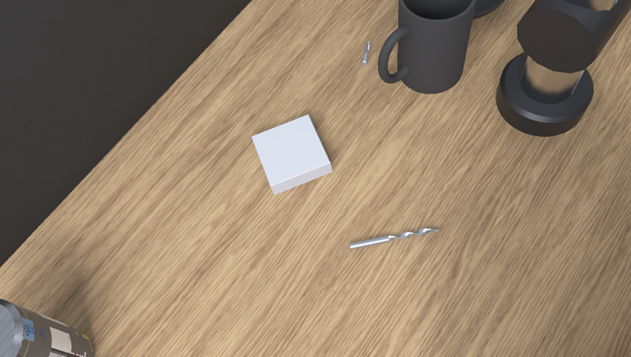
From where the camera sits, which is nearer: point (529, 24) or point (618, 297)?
point (529, 24)

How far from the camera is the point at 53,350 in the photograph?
459 mm

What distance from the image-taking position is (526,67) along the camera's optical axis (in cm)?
53.9

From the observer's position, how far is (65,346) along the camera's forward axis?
18.83 inches

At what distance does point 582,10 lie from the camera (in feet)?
1.417

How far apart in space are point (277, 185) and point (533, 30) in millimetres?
273

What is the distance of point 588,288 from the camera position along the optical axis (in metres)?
0.502

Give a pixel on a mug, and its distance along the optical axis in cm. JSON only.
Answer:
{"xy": [428, 44], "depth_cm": 53.8}

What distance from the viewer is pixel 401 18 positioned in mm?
539

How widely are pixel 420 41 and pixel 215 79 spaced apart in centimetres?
24.7

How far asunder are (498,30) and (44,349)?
0.556 m

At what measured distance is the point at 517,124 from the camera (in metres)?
0.568

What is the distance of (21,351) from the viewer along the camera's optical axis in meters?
0.421

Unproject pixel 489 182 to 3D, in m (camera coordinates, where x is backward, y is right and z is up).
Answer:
(-0.558, 0.173, -0.004)

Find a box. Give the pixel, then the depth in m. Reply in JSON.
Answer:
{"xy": [292, 154], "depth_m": 0.573}

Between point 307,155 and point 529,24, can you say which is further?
point 307,155

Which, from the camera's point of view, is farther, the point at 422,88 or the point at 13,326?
the point at 422,88

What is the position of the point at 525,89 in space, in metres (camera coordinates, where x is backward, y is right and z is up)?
(-0.553, 0.207, 0.088)

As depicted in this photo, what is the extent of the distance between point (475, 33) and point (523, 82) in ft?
0.375
